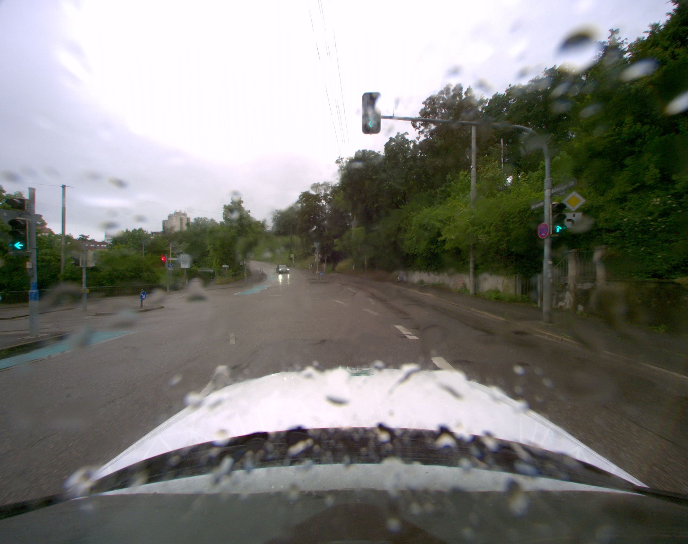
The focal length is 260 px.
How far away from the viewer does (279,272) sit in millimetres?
46638

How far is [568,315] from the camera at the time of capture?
781 centimetres

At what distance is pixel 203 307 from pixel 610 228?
15.6m

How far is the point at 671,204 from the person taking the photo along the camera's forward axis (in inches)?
228

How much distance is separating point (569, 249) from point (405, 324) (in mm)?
6091

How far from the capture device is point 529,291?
438 inches

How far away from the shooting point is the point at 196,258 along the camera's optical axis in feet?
239

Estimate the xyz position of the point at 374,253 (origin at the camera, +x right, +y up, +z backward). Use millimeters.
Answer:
(3103, 2027, -30460)

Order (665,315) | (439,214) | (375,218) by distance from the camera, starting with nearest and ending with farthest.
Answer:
(665,315) → (439,214) → (375,218)

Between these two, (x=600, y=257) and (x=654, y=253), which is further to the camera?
(x=600, y=257)

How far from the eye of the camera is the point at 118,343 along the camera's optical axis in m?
6.28

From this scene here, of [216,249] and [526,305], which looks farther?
[216,249]

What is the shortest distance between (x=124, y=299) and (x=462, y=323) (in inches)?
926

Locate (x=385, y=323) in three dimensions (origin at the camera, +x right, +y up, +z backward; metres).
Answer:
(1.07, -1.53, -7.52)

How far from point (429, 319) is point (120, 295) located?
26.3 m

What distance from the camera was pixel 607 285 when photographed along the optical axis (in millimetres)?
7236

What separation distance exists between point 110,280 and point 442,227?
91.0ft

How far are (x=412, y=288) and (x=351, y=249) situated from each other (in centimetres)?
2258

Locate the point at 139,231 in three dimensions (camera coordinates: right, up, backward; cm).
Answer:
(-5676, 1052, -6972)

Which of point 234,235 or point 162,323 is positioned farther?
point 234,235

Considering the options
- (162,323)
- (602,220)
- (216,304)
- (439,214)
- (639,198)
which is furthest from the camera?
(439,214)

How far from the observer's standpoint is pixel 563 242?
1017cm

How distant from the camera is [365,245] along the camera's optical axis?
37.7 m
